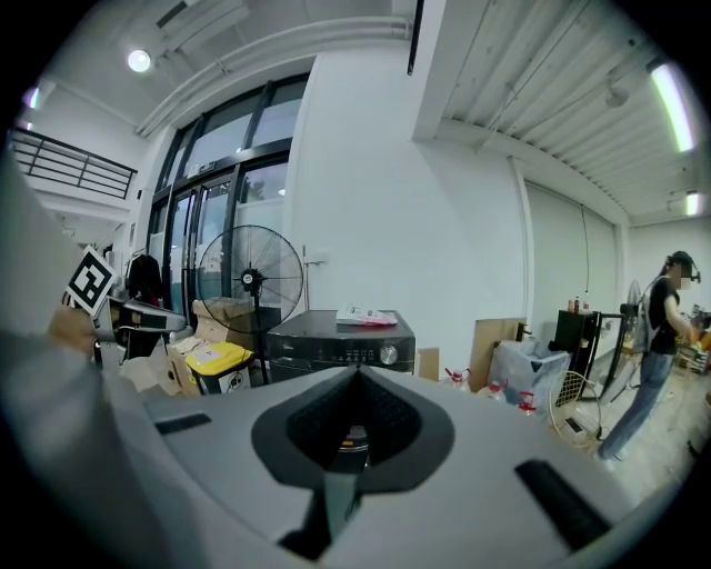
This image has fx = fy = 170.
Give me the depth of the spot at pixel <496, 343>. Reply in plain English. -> The spot at pixel <496, 343> sits 49.3 inches from the camera.
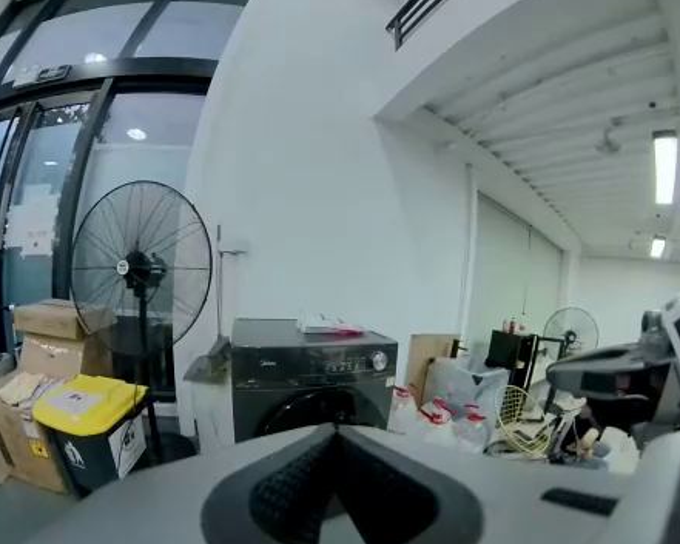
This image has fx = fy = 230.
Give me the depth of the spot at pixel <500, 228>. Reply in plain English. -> The spot at pixel <500, 228> sits 106.8 inches from the camera.
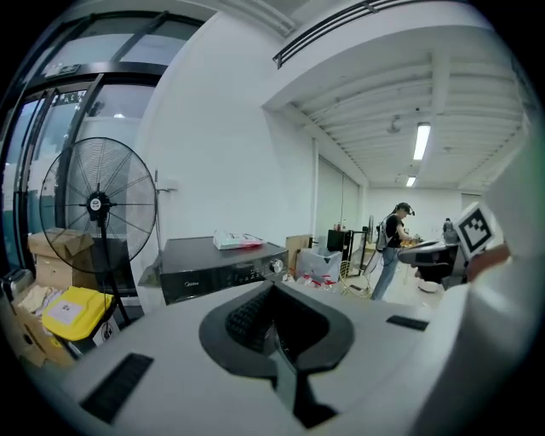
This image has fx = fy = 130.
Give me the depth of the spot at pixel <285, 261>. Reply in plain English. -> The spot at pixel <285, 261> sits 26.7 inches from the camera.
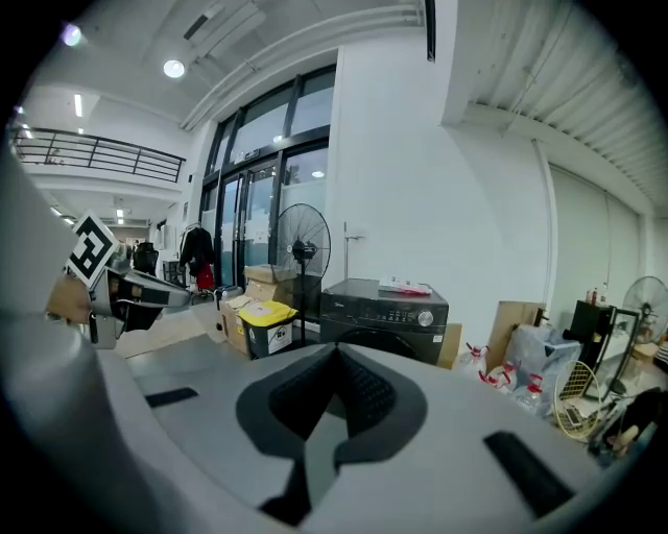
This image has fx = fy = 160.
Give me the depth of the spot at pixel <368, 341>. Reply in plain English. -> The spot at pixel <368, 341> sits 27.3 inches from the camera.
